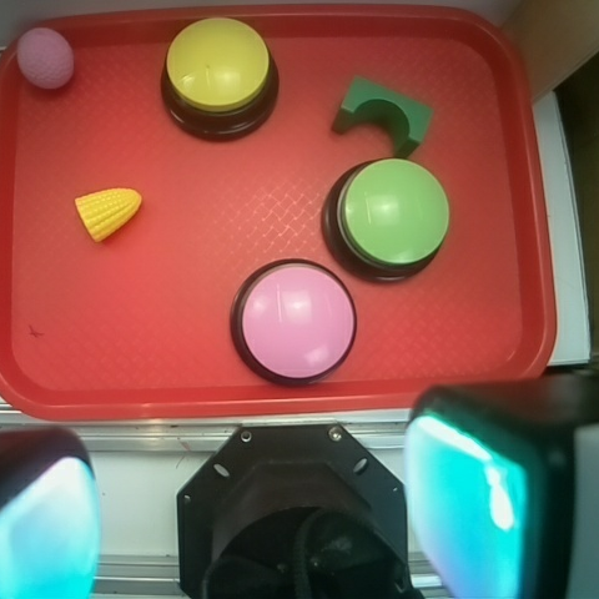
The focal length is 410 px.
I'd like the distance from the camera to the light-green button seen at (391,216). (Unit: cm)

About 27.5 cm

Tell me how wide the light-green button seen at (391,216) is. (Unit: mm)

About 74 mm

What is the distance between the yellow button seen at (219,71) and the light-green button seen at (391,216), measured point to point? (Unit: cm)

About 15.6 cm

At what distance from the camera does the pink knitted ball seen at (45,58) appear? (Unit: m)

About 0.282 m

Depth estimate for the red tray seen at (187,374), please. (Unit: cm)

About 29.6 cm

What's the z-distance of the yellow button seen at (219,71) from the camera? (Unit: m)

About 0.281 m

